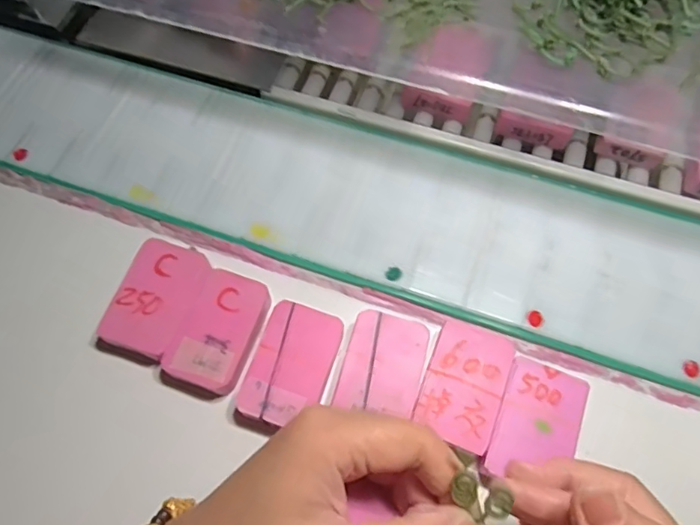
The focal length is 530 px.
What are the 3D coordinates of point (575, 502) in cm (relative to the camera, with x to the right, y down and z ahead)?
(8.1, 8.6, 19.1)

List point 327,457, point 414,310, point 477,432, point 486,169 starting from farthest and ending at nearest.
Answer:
1. point 486,169
2. point 414,310
3. point 477,432
4. point 327,457

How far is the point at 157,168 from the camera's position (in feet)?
1.263

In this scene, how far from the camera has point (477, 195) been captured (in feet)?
1.226

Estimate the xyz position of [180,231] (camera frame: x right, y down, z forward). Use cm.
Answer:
(-12.0, -2.2, 37.7)

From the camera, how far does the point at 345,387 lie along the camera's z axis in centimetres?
31.0

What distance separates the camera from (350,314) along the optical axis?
0.332m

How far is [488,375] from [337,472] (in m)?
0.142

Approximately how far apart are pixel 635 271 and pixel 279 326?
23.1 centimetres

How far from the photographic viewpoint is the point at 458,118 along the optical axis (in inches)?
15.93

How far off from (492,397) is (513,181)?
158 millimetres

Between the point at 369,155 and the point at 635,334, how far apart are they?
21.1 cm

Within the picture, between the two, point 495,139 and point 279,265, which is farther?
point 495,139

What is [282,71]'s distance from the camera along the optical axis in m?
0.437

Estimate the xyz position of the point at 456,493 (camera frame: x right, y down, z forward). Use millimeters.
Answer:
(41, 89, 206)

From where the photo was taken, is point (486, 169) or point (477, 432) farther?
point (486, 169)

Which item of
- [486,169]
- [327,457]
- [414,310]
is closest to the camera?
[327,457]

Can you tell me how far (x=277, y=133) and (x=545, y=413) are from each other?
0.264 meters

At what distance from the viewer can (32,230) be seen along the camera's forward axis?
0.496 m

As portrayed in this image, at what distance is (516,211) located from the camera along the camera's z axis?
0.368m

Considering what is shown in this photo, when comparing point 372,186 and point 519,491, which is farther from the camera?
point 372,186

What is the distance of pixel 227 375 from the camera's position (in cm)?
31.6

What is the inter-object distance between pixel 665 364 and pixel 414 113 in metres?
0.244
